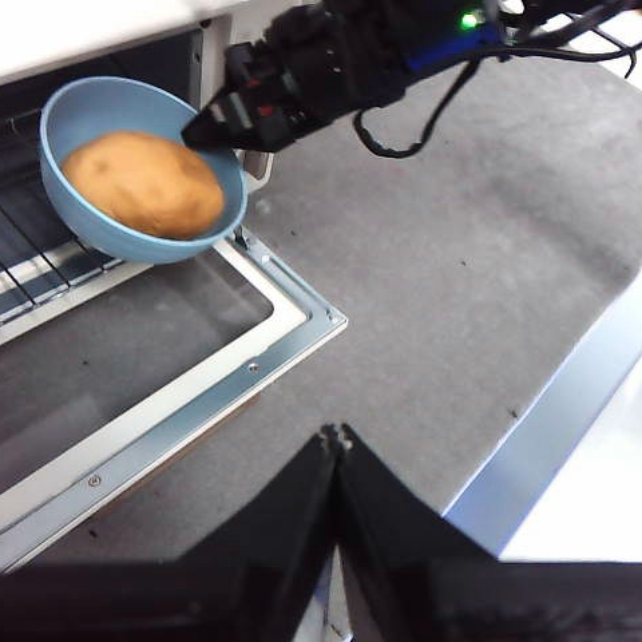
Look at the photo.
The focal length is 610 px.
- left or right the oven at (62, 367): left
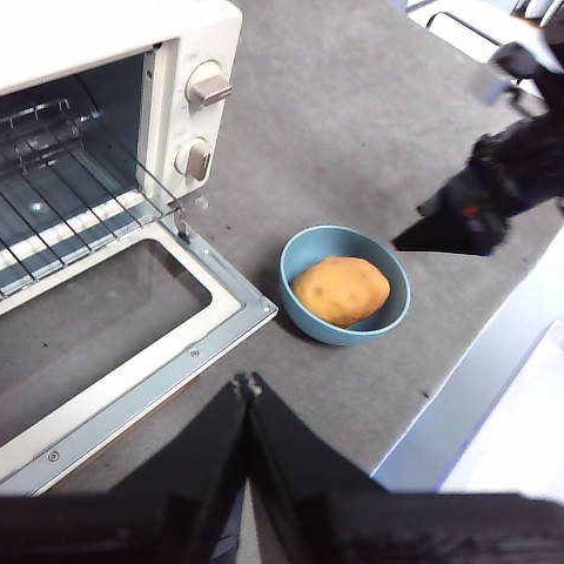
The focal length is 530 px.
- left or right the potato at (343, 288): right
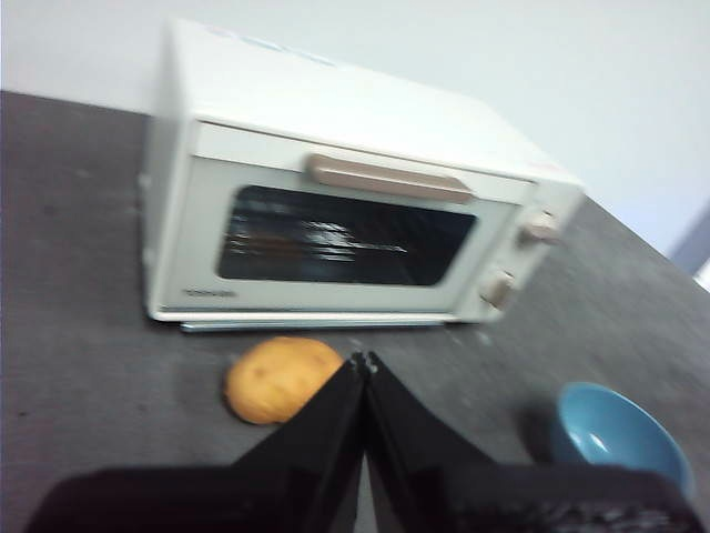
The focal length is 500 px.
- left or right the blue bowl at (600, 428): right
